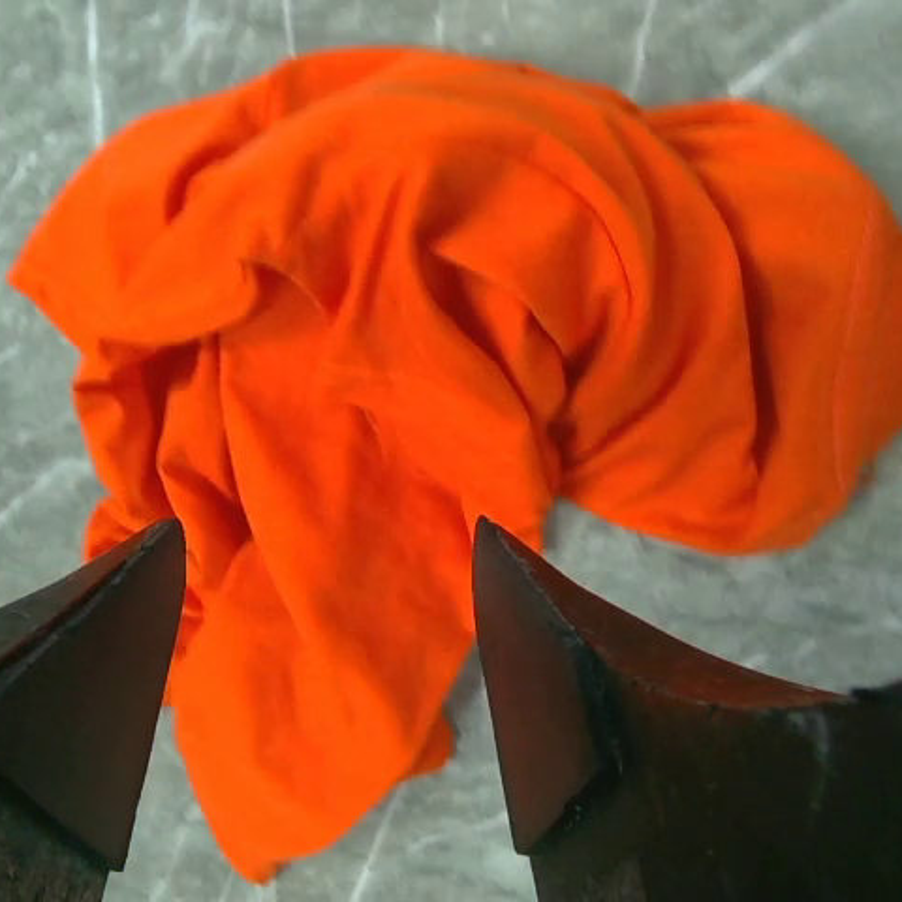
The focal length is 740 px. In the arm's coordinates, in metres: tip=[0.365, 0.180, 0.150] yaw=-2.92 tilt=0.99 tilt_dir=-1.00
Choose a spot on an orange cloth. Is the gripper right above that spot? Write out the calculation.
Orange cloth: at (380, 295)
Spot straight below the gripper: (489, 510)
Offset right in the picture ≈ -0.018 m
Offset up in the picture ≈ 0.065 m
Picture right, in the arm's axes = (cos(yaw), sin(yaw)) = (cos(-2.92), sin(-2.92)) = (-0.976, -0.220)
Picture up, in the arm's axes = (-sin(yaw), cos(yaw)) = (0.220, -0.976)
Move = offset right · picture right + offset up · picture up = -0.018 · (-0.976, -0.220) + 0.065 · (0.220, -0.976) = (0.032, -0.059) m
New position = tip + move = (0.365, 0.180) + (0.032, -0.059) = (0.397, 0.121) m
Length of the move = √(0.032² + (-0.059)²) = 0.067 m
Lined up (within 0.02 m)? 0.067 ≥ 0.02, so no
